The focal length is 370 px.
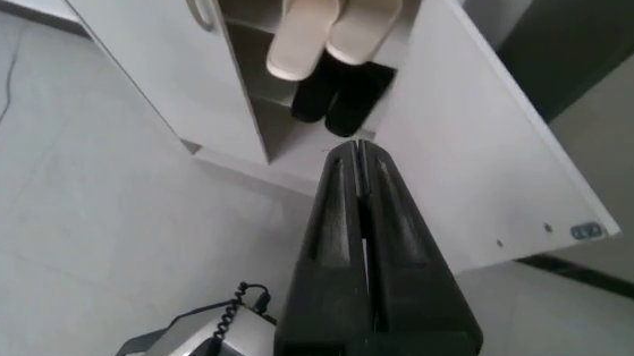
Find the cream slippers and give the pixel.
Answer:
[334, 22]

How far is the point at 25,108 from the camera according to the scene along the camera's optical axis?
4.074 ft

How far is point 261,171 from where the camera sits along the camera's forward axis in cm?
109.2

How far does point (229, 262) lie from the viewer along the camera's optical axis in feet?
3.498

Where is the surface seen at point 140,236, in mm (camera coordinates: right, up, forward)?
(-518, -171, 1097)

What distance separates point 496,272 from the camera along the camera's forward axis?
1.049 m

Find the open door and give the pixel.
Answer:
(482, 164)

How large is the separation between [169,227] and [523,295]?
104.6 centimetres

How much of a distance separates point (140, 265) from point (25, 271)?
1.087 feet

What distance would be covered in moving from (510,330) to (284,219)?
71.5cm

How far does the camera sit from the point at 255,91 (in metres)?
0.791

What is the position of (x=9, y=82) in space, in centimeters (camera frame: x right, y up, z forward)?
(-104.0, 32.5, 127.3)

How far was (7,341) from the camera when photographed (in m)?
1.044

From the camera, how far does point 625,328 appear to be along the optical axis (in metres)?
1.011

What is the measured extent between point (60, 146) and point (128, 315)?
0.580m

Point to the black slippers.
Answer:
(339, 90)

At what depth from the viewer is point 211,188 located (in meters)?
1.113
